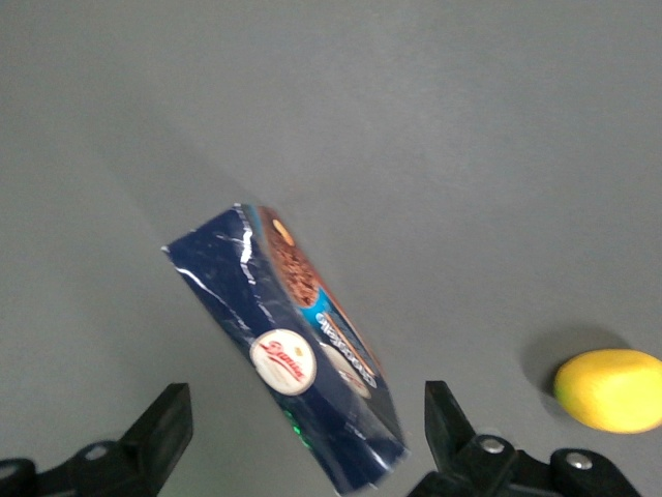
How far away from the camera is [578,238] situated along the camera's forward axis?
12.80 inches

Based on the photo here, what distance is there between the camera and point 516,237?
1.057 feet

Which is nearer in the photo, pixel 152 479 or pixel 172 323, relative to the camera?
pixel 152 479

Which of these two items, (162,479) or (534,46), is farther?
(534,46)

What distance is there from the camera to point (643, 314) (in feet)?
1.096

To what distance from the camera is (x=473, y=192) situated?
0.316 metres

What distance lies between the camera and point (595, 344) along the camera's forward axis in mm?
333

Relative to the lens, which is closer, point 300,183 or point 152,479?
point 152,479

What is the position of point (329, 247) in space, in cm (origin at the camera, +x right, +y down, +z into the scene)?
(-0.3, -0.5, 31.3)

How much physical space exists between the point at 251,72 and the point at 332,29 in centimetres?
6.8

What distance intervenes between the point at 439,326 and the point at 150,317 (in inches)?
9.14

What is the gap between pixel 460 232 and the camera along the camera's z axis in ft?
1.048

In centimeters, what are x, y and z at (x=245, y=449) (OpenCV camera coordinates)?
(-7.4, 16.4, 33.5)

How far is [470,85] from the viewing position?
0.305 m

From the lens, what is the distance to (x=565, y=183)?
1.048ft

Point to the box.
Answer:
[280, 312]

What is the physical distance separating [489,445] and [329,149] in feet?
0.794

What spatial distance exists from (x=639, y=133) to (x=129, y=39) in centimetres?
39.7
